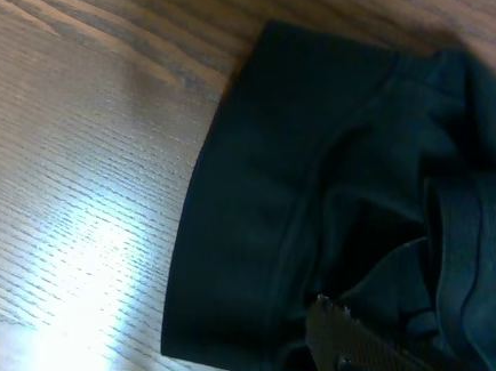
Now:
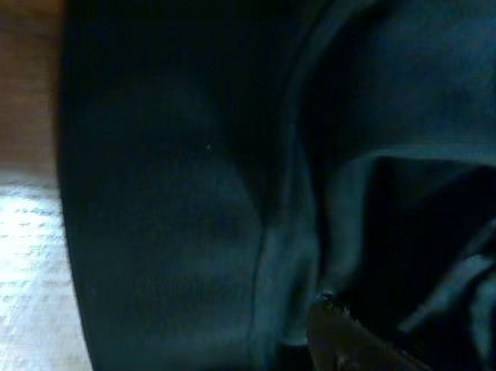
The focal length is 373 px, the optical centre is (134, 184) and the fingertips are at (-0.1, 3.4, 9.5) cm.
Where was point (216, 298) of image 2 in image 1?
[252, 263]
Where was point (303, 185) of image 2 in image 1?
[314, 203]
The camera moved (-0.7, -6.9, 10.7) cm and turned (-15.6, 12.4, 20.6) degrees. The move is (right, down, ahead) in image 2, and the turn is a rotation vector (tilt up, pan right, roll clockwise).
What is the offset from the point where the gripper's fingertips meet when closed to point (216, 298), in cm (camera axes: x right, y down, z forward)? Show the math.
Same point in image 1: (252, 263)
Lens distortion: small
With the camera's turn undone = (252, 263) rotated by (15.6, -12.4, -20.6) degrees = (170, 131)
Parallax in y = 131 - 298 = -167 px
Pixels from centre = 131 - 184 = -53 px
Depth = (focal length × move down - pixels from centre × move ahead) / parallax = (373 × (-6.9) - (-53) × 10.7) / (-167) = (-2573.7 - (-567.1)) / (-167) = -2006.6 / (-167) = 12.0 cm
Right of the camera = (x - centre x) × depth / focal length = (216 - 134) × 12.0 / 373 = 2.6 cm
Down from the camera = (y - centre y) × depth / focal length = (298 - 184) × 12.0 / 373 = 3.7 cm
From the fingertips = (right, down, depth) - fingertips = (2.6, 3.7, 12.0) - (-0.1, 3.4, 9.5) = (2.7, 0.3, 2.5) cm
Would closing now pinch that exact spot? no
